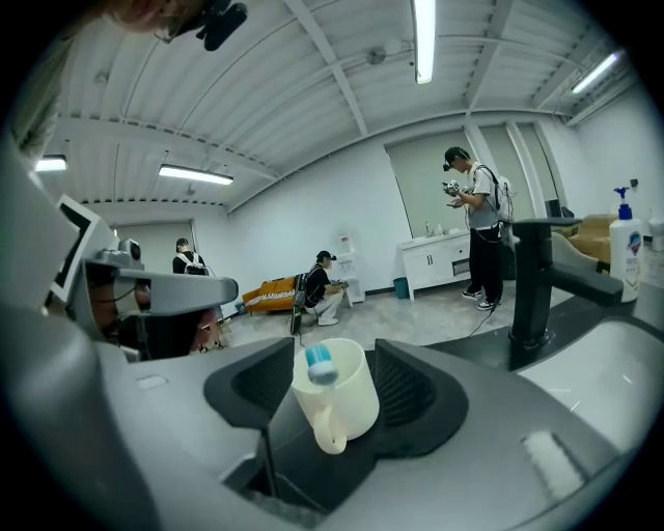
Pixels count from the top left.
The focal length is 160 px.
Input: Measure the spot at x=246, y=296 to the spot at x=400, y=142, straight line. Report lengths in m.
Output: 4.40
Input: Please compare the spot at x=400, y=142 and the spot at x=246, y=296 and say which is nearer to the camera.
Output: spot at x=400, y=142
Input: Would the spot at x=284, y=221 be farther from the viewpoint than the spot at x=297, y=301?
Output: Yes
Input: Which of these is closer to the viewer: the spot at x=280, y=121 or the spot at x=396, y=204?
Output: spot at x=280, y=121
